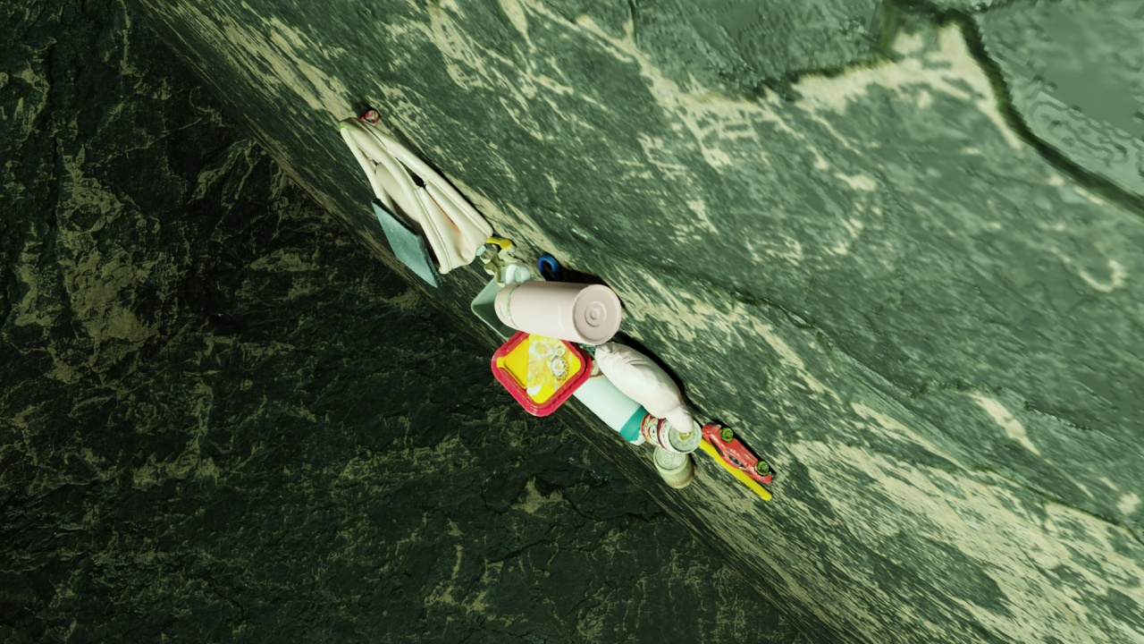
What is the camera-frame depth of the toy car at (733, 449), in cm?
101.8
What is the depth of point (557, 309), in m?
0.917
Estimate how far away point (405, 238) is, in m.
1.099
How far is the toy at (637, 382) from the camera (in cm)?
102.9
